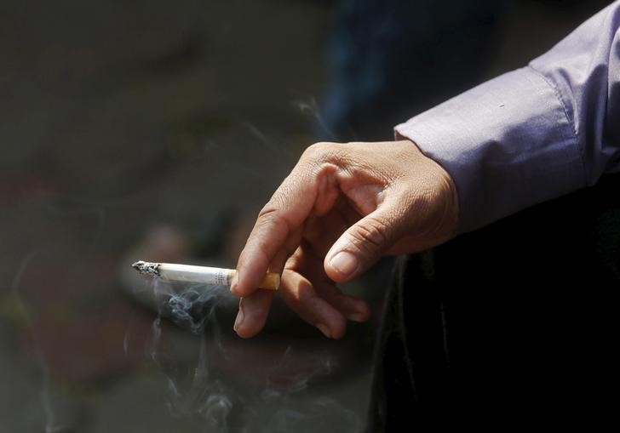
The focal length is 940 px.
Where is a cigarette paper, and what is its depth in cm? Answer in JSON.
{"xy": [198, 274], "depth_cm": 47.0}
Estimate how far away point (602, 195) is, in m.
0.50
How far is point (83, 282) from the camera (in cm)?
63.2
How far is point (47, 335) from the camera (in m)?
0.62
